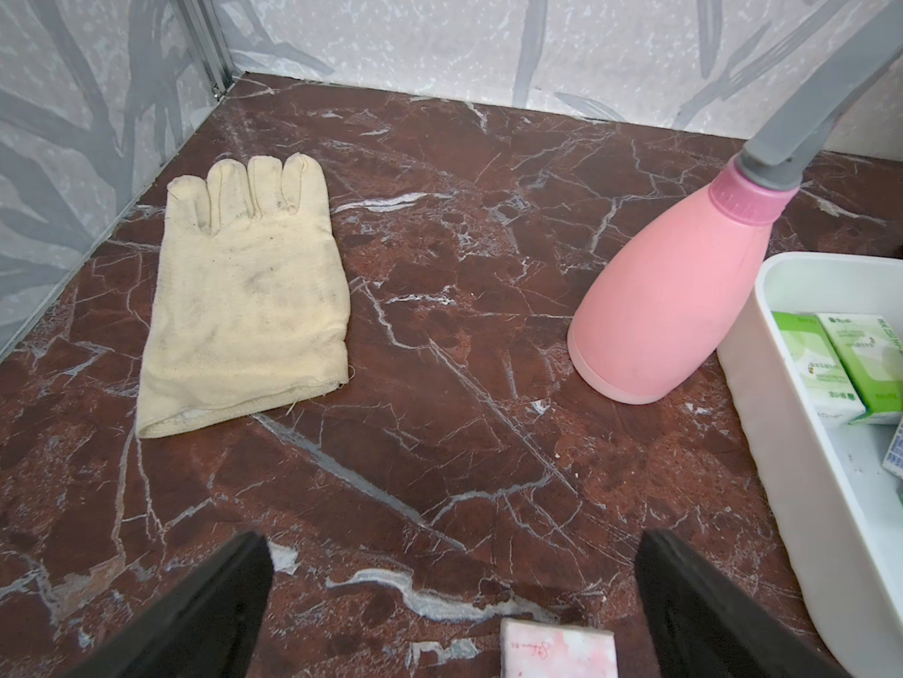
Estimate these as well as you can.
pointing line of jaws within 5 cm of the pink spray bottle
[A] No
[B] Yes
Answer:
A
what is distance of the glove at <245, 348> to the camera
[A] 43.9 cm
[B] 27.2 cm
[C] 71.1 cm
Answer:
B
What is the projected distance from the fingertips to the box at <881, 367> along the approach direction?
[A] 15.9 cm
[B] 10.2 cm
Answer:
A
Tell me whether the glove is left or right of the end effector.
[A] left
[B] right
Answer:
A
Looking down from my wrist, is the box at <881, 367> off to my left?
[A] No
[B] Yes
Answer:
A
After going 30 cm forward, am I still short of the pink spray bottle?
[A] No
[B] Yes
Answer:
A
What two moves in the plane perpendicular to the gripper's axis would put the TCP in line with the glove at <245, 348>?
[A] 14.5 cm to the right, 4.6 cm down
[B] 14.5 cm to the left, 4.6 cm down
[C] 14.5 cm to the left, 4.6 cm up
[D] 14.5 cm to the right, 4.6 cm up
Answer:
B
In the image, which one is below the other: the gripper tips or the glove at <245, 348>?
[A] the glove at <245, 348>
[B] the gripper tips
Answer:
B
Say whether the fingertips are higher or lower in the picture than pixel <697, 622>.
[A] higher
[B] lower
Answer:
A
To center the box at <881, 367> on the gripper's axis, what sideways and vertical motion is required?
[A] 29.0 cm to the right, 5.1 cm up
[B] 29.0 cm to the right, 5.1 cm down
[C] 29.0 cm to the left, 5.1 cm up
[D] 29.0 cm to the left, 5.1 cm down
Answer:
B
